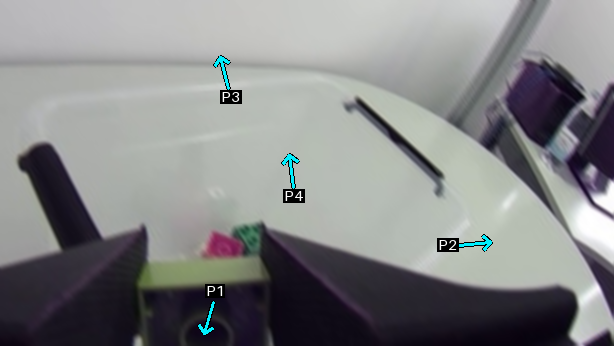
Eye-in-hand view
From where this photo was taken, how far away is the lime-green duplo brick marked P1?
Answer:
98 mm
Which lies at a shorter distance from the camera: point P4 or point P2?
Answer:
Point P4
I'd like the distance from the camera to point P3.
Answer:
711 mm
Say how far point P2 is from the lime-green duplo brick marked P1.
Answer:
694 mm
